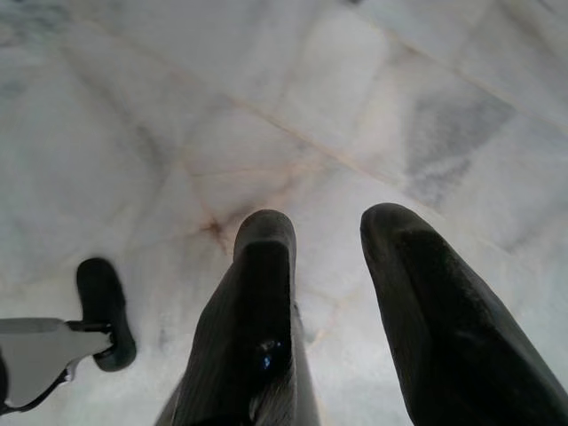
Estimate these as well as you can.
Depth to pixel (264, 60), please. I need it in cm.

66.3 centimeters.

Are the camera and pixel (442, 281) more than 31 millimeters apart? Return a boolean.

True

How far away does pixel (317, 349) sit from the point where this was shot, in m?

0.625 meters.

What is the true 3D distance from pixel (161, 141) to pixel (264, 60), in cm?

24.4 centimeters.

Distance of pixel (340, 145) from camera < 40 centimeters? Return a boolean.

False

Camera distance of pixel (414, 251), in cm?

7.0 centimeters.

